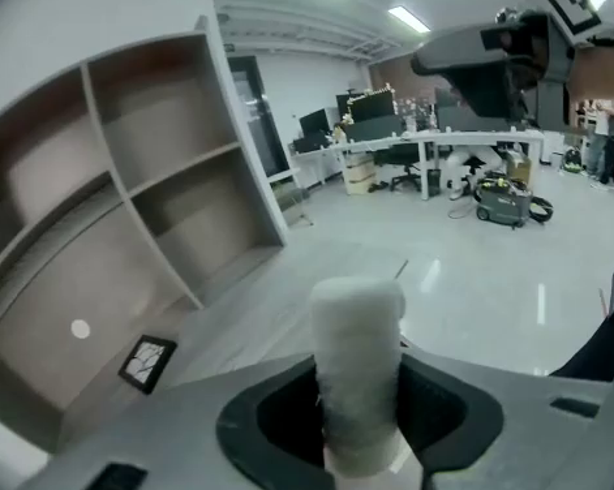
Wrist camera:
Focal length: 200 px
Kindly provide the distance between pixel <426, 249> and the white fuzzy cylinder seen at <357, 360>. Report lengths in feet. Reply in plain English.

The distance of pixel <426, 249> from the white fuzzy cylinder seen at <357, 360> is about 5ft.

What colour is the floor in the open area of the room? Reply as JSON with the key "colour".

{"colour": "light grey"}

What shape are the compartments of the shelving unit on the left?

The compartments are roughly rectangular.

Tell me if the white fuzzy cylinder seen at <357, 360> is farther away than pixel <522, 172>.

no

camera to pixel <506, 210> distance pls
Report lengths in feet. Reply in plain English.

From where the picture was taken, pixel <506, 210> is about 3ft away.

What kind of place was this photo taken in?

An office or workshop space

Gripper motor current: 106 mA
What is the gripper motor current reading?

106 mA

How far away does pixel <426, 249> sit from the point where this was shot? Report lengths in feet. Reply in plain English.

The camera is separated from pixel <426, 249> by 4ft.

